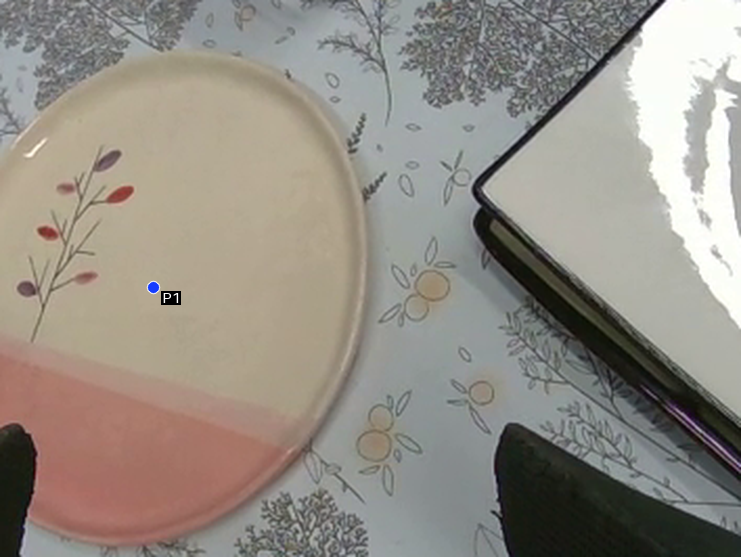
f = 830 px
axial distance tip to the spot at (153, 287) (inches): 6.1
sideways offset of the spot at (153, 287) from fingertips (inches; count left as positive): 1.9
